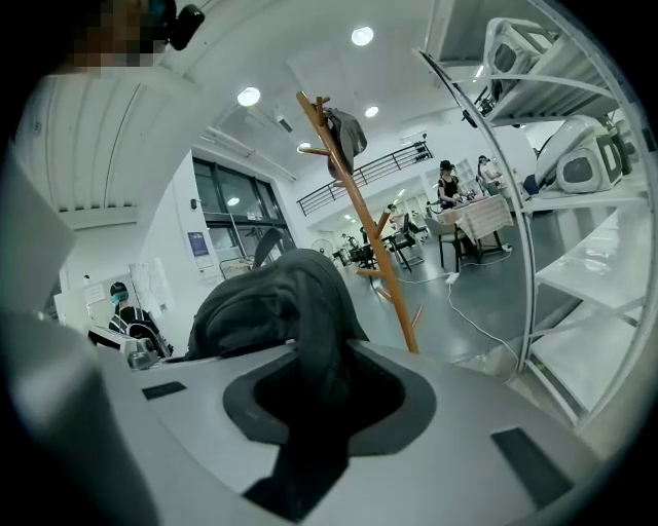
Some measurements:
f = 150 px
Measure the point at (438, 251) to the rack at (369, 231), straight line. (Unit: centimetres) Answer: 315.0 centimetres.
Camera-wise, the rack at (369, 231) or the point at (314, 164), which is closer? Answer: The rack at (369, 231).
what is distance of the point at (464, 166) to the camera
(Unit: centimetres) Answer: 337.9 centimetres.
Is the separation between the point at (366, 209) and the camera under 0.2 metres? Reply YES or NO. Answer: NO.
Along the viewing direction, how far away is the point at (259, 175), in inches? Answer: 180.5 inches.
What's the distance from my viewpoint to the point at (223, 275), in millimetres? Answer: 2506 millimetres.
